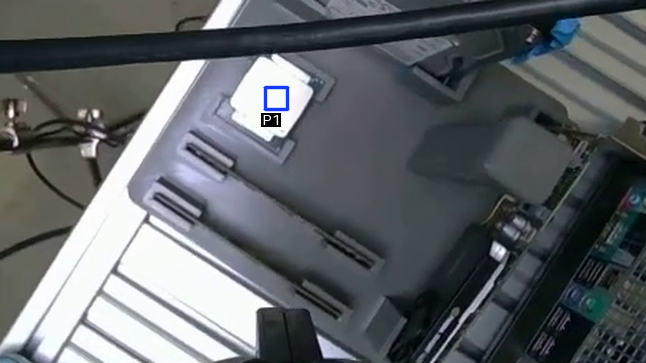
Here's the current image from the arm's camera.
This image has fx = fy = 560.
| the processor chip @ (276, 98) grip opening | 42 millimeters |
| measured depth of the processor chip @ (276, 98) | 355 millimeters |
